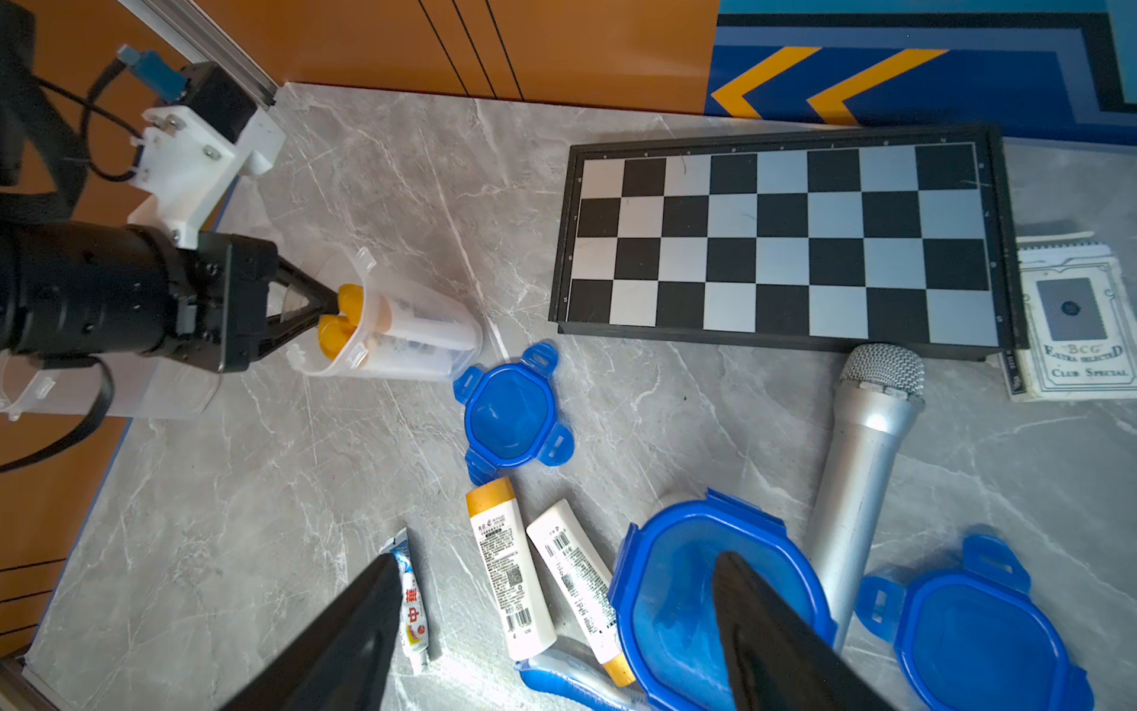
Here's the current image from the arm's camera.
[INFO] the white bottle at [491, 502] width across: 0.04 m
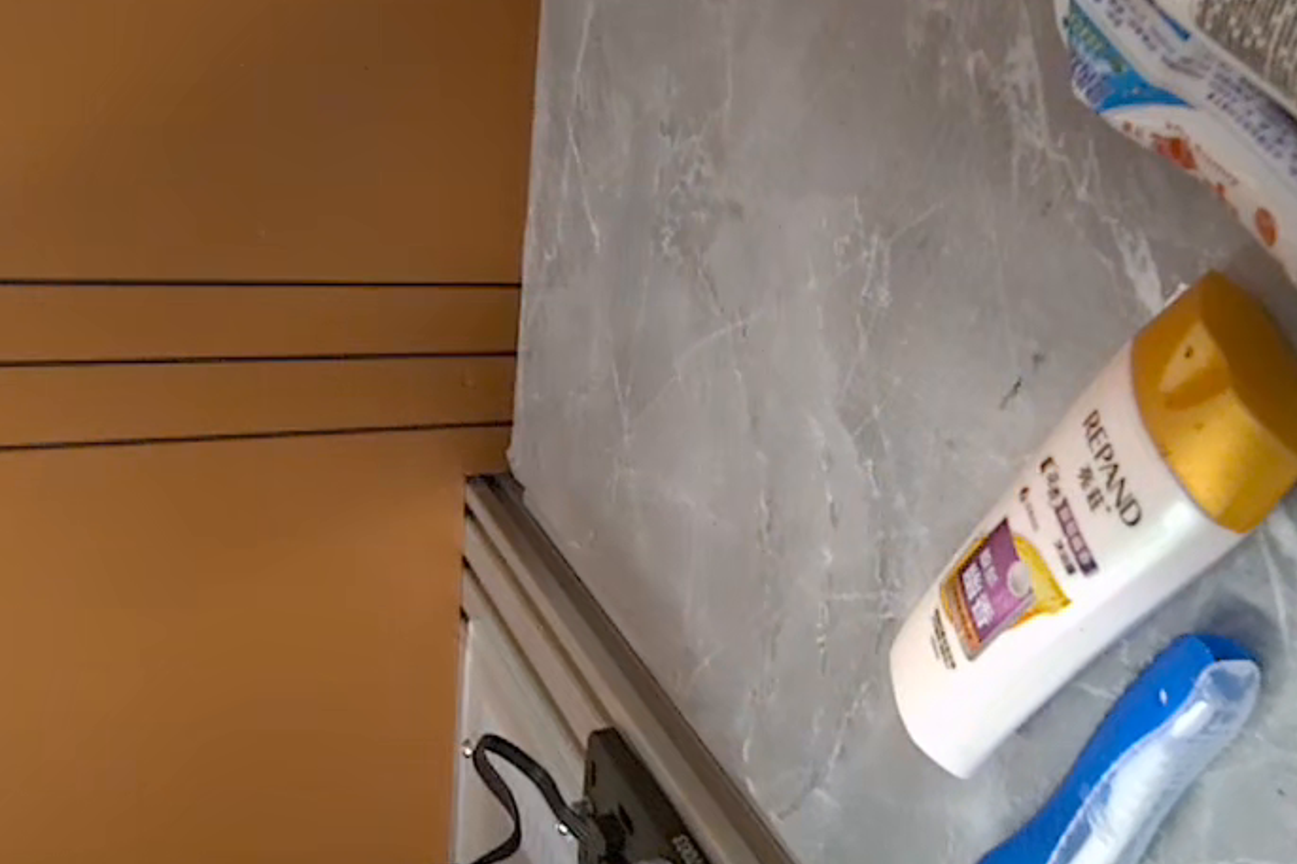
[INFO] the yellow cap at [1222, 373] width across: 0.03 m
